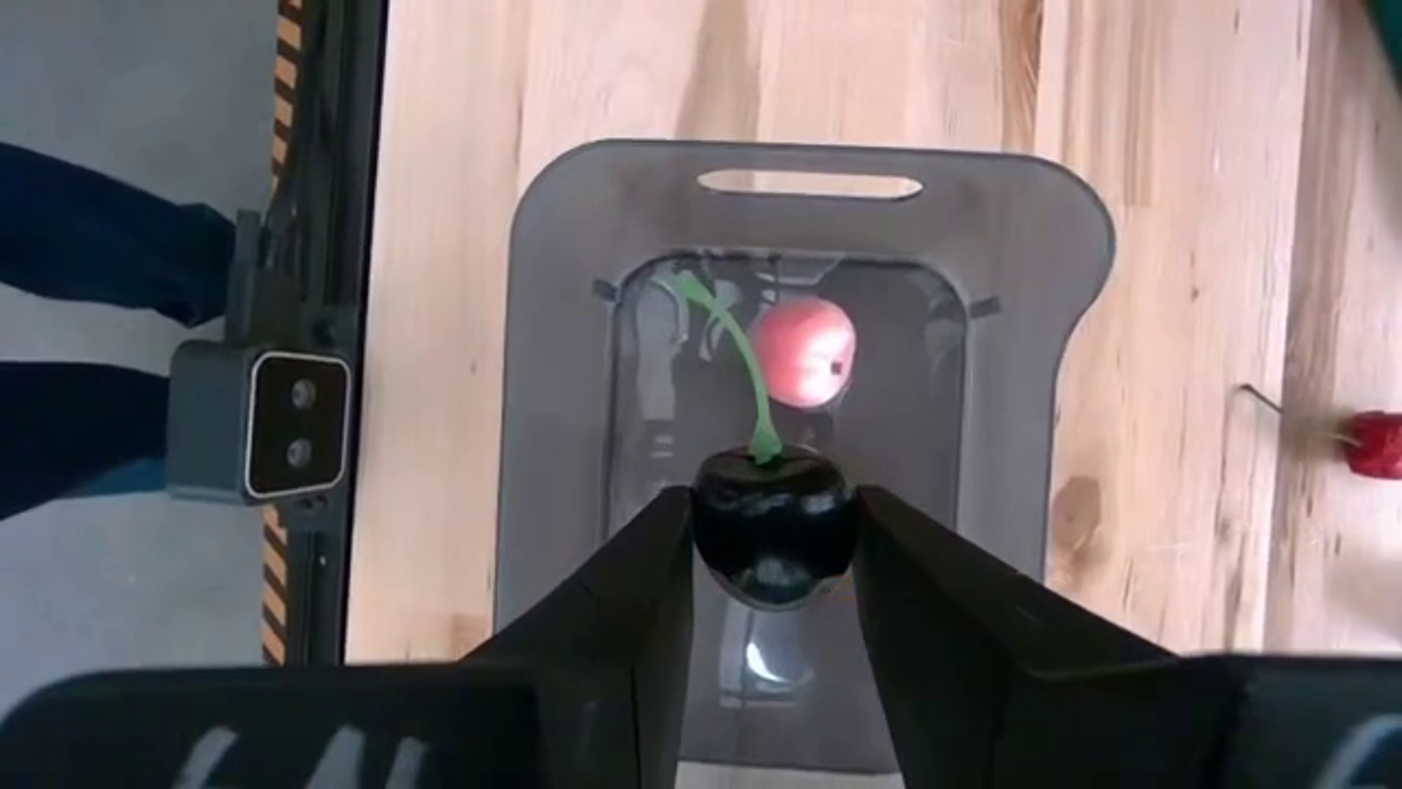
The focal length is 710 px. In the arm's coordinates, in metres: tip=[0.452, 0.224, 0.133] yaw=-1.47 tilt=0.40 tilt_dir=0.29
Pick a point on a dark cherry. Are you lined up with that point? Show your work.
Dark cherry: pixel (774, 524)
Where the gripper would land: (783, 516)
Gap right in the image ≈ -0.002 m
Gap up in the image ≈ 0.000 m
Image right, in the arm's axes = (cos(yaw), sin(yaw)) = (cos(-1.47), sin(-1.47)) = (0.101, -0.995)
Image up, in the arm's axes = (-sin(yaw), cos(yaw)) = (0.995, 0.101)
Move = gap right × image right + gap up × image up = -0.002 × (0.101, -0.995) + 0.000 × (0.995, 0.101) = (0.000, 0.002) m
Goal = tip + move = (0.452, 0.224) + (0.000, 0.002) = (0.452, 0.226) m
Distance to move = √(0.000² + 0.002²) = 0.002 m
Lined up (within 0.02 m)? 0.002 < 0.02, so yes
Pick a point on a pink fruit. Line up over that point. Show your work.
Pink fruit: pixel (805, 351)
Where the gripper would land: (783, 516)
Gap right in the image ≈ 0.008 m
Gap up in the image ≈ 0.035 m
Image right, in the arm's axes = (cos(yaw), sin(yaw)) = (cos(-1.47), sin(-1.47)) = (0.101, -0.995)
Image up, in the arm's axes = (-sin(yaw), cos(yaw)) = (0.995, 0.101)
Move = gap right × image right + gap up × image up = 0.008 × (0.101, -0.995) + 0.035 × (0.995, 0.101) = (0.036, -0.004) m
Goal = tip + move = (0.452, 0.224) + (0.036, -0.004) = (0.488, 0.220) m
Distance to move = √(0.036² + (-0.004)²) = 0.036 m
Lined up to begin with (within 0.02 m)? 0.036 ≥ 0.02, so no
